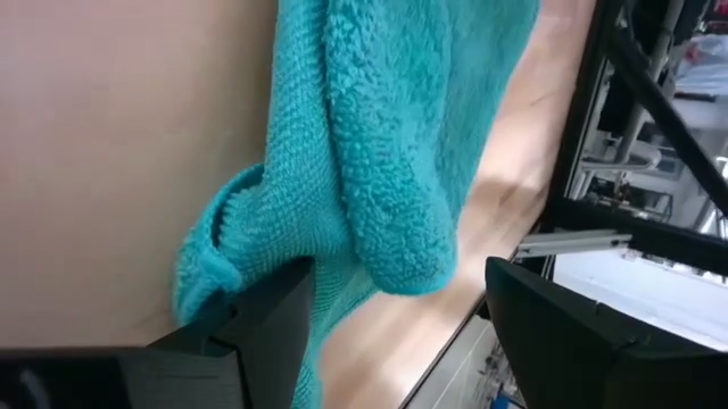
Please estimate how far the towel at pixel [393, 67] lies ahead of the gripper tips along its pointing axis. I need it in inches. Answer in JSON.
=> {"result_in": 0.3}
